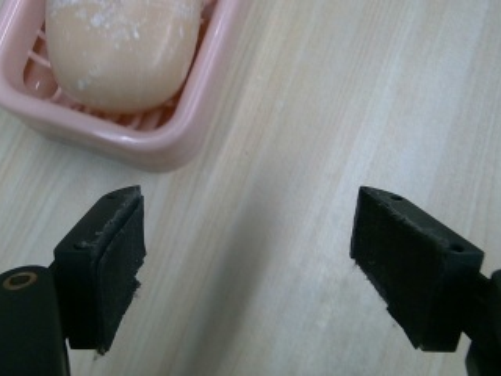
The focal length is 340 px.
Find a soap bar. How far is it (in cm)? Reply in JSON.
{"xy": [121, 43], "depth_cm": 11.5}
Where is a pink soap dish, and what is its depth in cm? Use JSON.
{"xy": [154, 138], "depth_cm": 12.2}
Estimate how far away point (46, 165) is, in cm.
15.4
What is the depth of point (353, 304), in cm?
15.0
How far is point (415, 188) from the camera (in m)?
0.157
